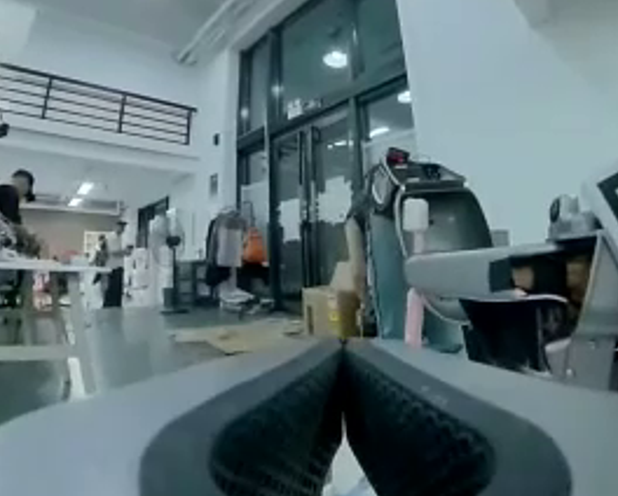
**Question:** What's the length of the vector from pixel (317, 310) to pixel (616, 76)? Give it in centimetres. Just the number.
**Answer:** 282.2

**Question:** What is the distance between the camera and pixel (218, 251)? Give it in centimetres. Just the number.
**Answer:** 477.4

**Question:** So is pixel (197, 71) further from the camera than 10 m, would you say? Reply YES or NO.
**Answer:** NO

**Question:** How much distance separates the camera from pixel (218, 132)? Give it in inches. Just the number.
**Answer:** 206.4

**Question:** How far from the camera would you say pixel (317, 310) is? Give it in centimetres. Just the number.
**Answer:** 298.0

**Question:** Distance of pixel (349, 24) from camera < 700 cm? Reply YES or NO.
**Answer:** YES

